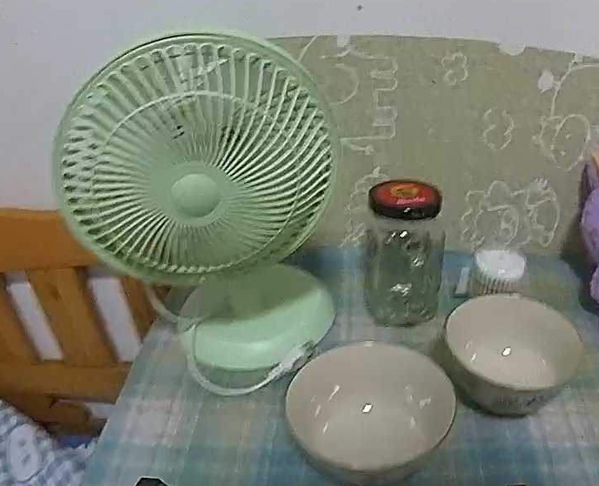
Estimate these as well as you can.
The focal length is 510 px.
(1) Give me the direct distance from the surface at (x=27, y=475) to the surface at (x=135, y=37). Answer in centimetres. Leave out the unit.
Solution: 64.9
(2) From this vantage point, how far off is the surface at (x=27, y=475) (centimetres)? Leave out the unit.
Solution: 66.4
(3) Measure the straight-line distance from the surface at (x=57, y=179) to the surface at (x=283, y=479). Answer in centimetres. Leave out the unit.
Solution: 29.5
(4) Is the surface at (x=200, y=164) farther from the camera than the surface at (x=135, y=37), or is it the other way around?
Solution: surface at (x=135, y=37)
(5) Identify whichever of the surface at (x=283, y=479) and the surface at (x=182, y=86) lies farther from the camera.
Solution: surface at (x=283, y=479)
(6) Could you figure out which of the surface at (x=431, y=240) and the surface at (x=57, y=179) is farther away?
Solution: surface at (x=431, y=240)
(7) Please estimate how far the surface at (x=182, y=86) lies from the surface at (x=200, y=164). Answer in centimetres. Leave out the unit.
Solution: 5.5
